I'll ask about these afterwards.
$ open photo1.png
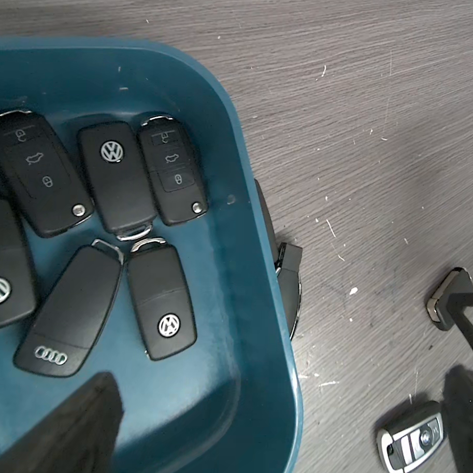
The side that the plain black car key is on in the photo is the left.
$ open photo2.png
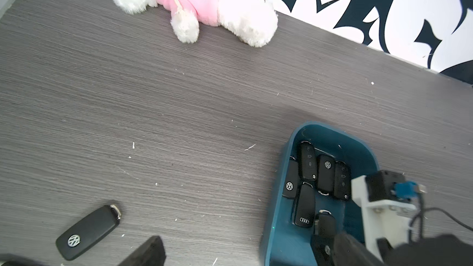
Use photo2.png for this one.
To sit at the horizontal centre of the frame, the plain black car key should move right.
